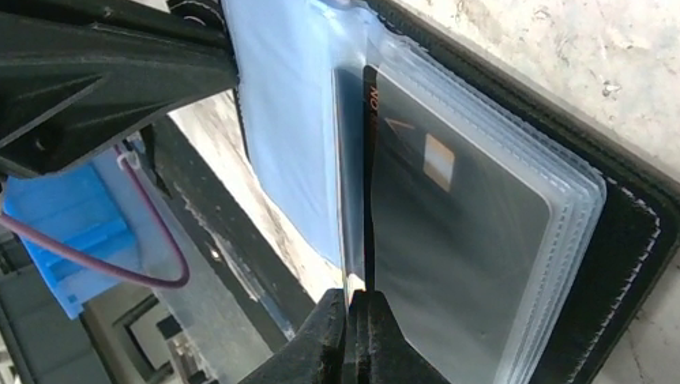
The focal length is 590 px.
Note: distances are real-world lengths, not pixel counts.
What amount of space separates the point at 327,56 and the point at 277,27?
2.4 centimetres

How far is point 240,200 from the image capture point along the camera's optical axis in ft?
0.989

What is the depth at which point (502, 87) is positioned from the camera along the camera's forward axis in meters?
0.111

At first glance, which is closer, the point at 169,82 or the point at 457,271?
the point at 457,271

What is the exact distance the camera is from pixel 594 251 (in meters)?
0.103

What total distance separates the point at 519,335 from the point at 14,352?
2225mm

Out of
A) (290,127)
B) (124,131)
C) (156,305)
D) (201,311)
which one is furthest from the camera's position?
(156,305)

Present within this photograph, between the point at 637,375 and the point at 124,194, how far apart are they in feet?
2.099

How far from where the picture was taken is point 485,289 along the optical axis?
13.0 cm

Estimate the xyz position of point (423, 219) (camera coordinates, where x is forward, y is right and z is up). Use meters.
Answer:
(0.142, 0.020, -0.007)

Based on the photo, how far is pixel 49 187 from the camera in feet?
2.489

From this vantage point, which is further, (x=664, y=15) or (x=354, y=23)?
(x=354, y=23)

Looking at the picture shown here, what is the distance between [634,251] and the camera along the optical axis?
0.313ft

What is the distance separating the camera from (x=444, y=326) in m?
0.154

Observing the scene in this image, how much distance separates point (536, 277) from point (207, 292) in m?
0.417

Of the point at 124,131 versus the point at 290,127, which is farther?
the point at 124,131

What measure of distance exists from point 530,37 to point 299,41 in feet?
0.223

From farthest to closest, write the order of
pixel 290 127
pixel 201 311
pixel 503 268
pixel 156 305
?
1. pixel 156 305
2. pixel 201 311
3. pixel 290 127
4. pixel 503 268

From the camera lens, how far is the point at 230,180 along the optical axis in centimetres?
29.7

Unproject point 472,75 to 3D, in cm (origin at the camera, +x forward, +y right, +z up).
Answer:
(11.5, 2.6, 2.3)

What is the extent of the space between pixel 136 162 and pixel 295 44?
368mm

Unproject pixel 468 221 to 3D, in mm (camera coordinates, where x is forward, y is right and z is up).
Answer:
(126, 28, -6)

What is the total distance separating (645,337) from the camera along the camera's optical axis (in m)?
0.109
